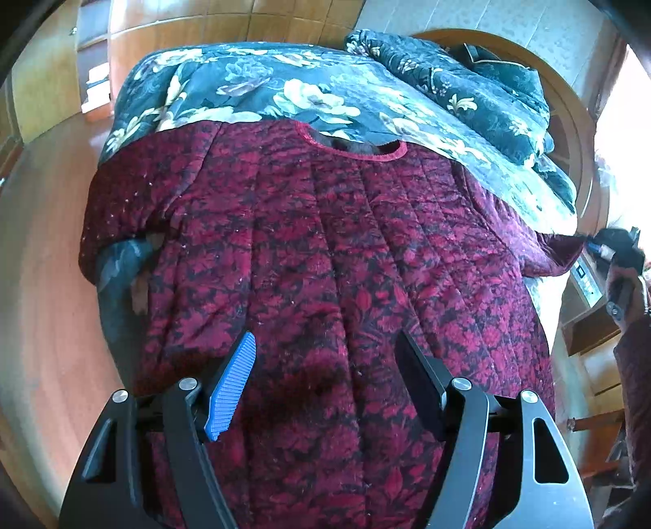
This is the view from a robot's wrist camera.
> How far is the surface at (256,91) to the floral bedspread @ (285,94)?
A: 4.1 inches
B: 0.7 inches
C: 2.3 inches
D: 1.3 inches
C
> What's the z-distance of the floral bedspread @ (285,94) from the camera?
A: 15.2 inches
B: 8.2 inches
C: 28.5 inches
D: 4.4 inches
A
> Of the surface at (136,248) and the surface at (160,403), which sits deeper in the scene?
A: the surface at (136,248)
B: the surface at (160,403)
A
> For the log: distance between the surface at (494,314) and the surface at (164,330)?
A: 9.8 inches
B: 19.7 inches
A
